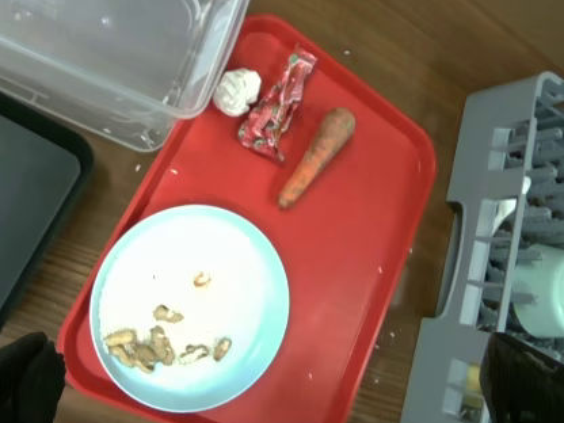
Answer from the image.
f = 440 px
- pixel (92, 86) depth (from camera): 31 cm.
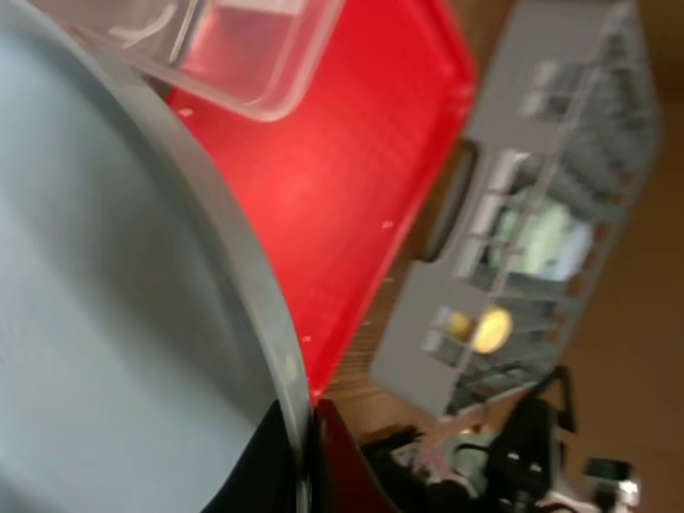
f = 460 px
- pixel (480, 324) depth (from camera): 51 cm.
